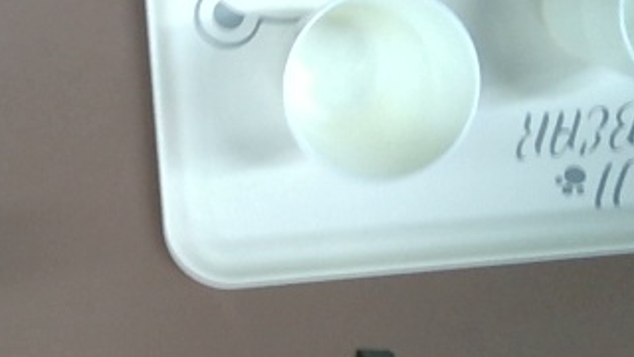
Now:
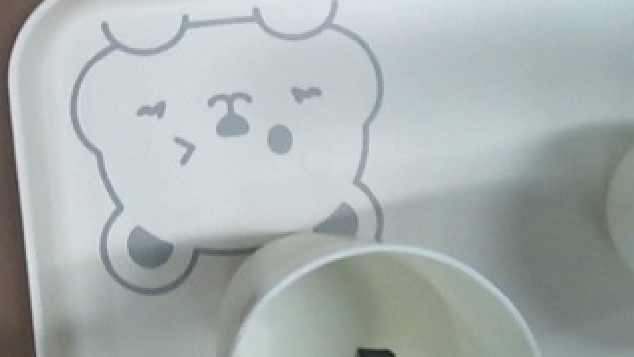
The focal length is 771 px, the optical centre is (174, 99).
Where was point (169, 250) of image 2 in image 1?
[242, 17]
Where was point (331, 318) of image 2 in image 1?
[349, 68]
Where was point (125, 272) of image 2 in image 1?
[212, 32]
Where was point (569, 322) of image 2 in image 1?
[510, 77]
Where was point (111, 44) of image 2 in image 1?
out of view
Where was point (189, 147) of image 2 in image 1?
out of view
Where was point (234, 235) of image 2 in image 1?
[286, 9]
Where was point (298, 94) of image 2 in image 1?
out of view
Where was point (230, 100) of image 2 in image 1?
out of view
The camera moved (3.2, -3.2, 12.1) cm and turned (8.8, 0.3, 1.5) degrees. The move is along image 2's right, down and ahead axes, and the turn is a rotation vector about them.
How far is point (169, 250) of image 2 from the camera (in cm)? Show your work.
Match in image 1: (242, 17)
Lens distortion: small
Without the rotation = (242, 17) rotated by (-8.8, -0.3, -1.5) degrees = (237, 134)
Shift in y = 134 - 250 = -116 px
Pixels from centre = 134 - 99 = 35 px
Depth = (focal length · move down - pixels from centre · move ahead) / shift = (771 · (-3.2) - 35 · 12.1) / (-116) = (-2467.2 - 423.5) / (-116) = -2890.7 / (-116) = 24.9 cm
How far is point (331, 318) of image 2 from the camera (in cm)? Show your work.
Match in image 1: (349, 68)
Lens distortion: small
Without the rotation = (349, 68) rotated by (-8.8, -0.3, -1.5) degrees = (346, 182)
Shift in y = 182 - 318 = -136 px
Pixels from centre = 182 - 99 = 83 px
Depth = (focal length · move down - pixels from centre · move ahead) / shift = (771 · (-3.2) - 83 · 12.1) / (-136) = (-2467.2 - 1004.3) / (-136) = -3471.5 / (-136) = 25.5 cm
